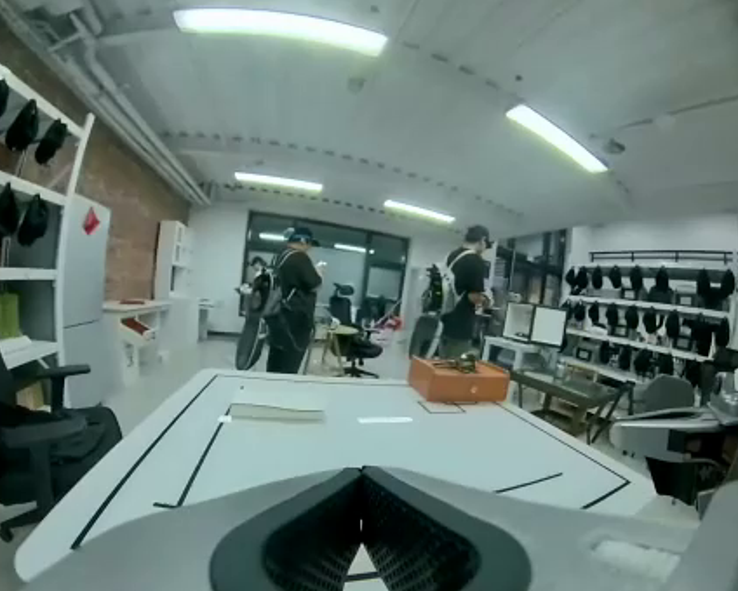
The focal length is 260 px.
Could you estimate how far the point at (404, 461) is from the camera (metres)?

around 0.338 metres

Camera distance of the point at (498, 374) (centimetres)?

around 65.5 centimetres

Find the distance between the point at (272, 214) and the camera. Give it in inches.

around 186.0 inches

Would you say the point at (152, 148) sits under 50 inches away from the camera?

no

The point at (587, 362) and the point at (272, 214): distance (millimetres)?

around 5495 millimetres

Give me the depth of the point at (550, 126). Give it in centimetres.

around 168.8 centimetres

